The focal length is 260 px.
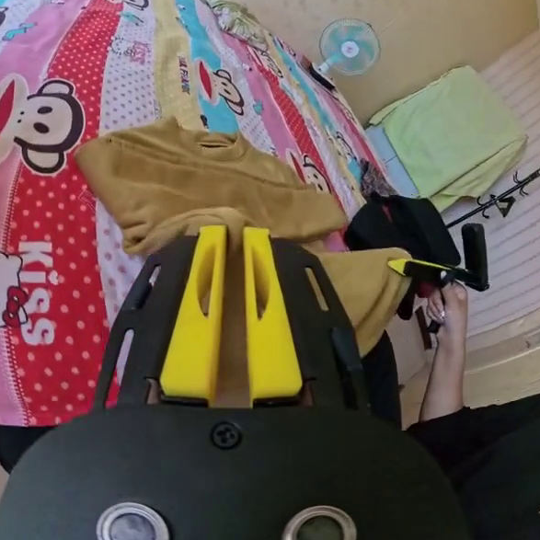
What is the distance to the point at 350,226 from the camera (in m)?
0.653

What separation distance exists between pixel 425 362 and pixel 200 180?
260.1 cm

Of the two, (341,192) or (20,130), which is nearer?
(20,130)

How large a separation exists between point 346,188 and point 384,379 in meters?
0.548

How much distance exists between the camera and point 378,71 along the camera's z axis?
1.450 metres

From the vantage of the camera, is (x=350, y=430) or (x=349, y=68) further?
(x=349, y=68)

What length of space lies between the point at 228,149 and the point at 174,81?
207 mm

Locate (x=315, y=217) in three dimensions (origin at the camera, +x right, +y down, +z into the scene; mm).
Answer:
(88, -99, 490)

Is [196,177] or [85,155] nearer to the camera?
[85,155]

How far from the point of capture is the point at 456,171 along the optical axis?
158.5 centimetres

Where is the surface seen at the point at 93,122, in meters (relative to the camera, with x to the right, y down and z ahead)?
(-0.246, -0.202, 0.270)

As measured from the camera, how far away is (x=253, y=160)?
1.537 feet

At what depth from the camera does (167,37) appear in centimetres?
45.0

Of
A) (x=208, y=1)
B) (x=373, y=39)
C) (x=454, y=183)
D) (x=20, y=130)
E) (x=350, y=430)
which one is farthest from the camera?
(x=454, y=183)

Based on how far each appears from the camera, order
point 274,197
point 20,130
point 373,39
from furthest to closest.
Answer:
point 373,39 → point 274,197 → point 20,130

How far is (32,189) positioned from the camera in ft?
0.649

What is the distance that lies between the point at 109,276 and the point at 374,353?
21.50 inches

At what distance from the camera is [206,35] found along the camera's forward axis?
0.592m

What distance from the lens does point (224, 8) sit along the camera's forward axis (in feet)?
2.349

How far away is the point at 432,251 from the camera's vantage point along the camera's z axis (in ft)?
2.369

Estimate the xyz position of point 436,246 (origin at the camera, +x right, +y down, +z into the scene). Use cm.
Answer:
(53.1, -6.0, 73.8)

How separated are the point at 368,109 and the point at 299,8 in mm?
1127

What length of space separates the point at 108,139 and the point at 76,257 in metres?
0.148
